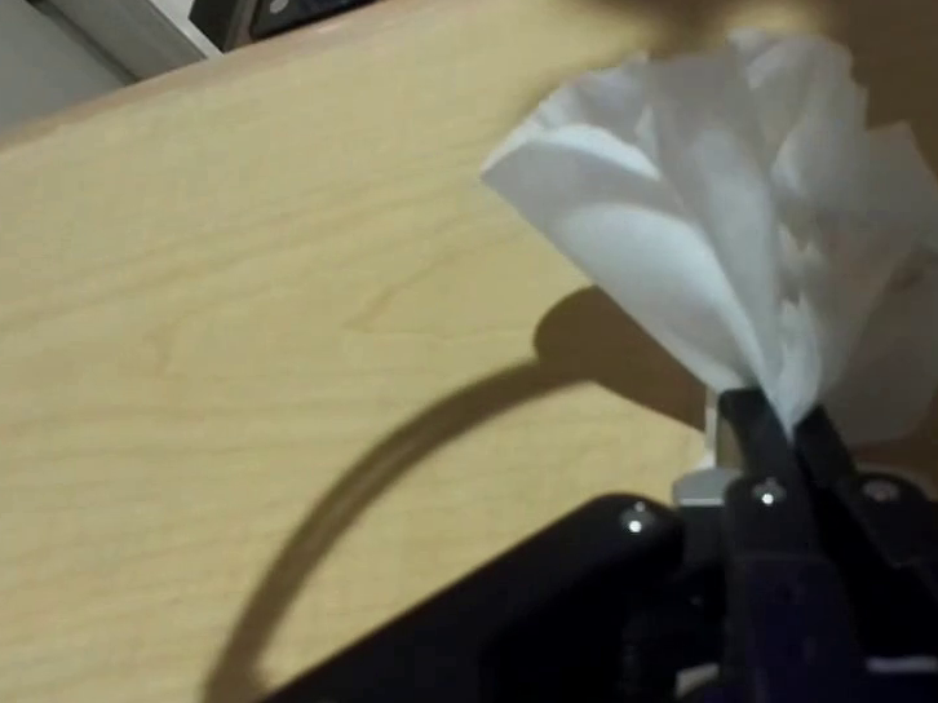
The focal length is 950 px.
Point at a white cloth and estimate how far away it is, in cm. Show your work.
Pixel: (730, 213)
Edge pixels: (656, 340), (866, 112)
Size in pixels = sqrt((866 - 656)^2 + (340 - 112)^2) = 310 px
Physical size: about 5.3 cm
Distance from the camera = focal length * physical size / size in pixels = 950 * 5.3 / 310 = 16.2 cm
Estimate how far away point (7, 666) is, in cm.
23.0
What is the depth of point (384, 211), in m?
0.253
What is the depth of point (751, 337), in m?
0.152
